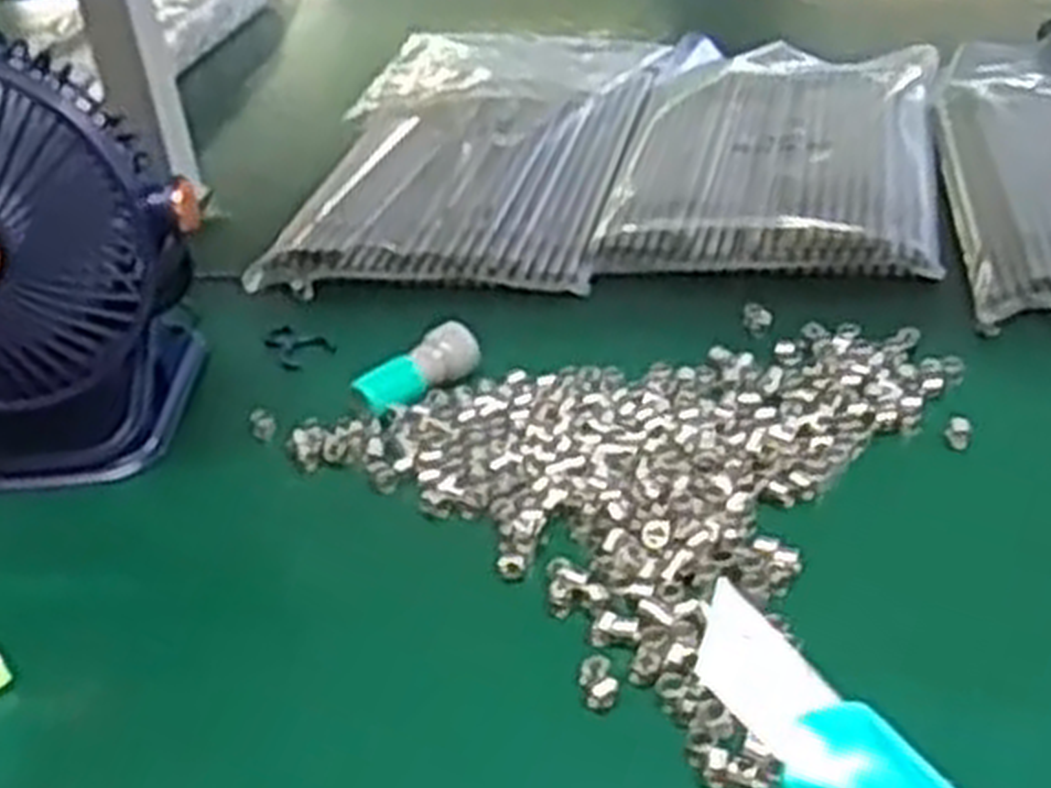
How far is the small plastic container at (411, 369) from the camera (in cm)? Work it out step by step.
Opposite edges: (363, 401), (476, 337)
Real span ≈ 5.9 cm
Span in the image = √((476 - 363)² + (401 - 337)²) = 130 px
Focal length ≈ 1410 px
Depth = focal length · real span / span in the image = 1410 · 5.9 / 130 = 64.0 cm
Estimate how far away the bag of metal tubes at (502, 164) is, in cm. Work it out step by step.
Opposite edges: (246, 289), (708, 44)
Real span ≈ 31.9 cm
Span in the image = √((708 - 246)² + (289 - 44)²) = 523 px
Depth = focal length · real span / span in the image = 1410 · 31.9 / 523 = 86.0 cm
